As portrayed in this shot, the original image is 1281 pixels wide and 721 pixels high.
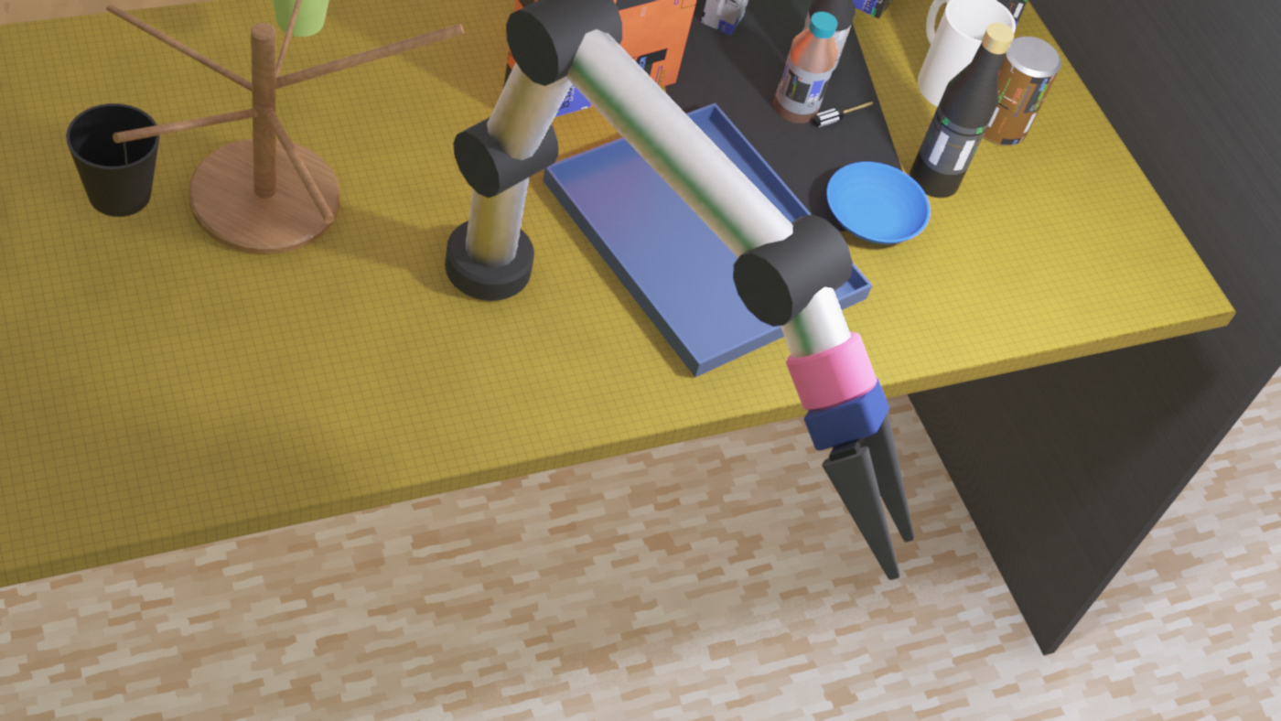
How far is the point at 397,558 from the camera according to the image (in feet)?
8.572

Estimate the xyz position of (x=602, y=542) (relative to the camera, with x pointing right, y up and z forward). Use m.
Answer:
(-0.060, -0.286, 2.691)

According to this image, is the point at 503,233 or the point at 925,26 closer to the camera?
the point at 503,233

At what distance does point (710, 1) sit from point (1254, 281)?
743mm

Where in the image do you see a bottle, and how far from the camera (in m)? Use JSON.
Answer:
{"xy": [962, 117], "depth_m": 1.875}

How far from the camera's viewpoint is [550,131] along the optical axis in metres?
1.645

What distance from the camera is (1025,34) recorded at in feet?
7.141

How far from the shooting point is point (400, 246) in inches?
70.93

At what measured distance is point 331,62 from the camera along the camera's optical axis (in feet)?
5.469

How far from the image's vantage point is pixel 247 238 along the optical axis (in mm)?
1756

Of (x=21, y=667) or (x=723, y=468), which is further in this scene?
(x=723, y=468)

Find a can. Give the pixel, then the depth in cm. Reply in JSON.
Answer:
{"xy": [1022, 89], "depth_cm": 196.9}

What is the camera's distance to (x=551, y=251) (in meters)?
1.832

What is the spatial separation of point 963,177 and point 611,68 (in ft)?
2.128

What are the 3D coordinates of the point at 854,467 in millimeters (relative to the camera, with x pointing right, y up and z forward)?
(177, -88, 1417)

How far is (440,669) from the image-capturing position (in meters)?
2.516

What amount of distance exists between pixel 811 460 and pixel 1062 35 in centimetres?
84.5

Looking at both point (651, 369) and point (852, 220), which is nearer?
point (651, 369)

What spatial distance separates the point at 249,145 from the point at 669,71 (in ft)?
1.614
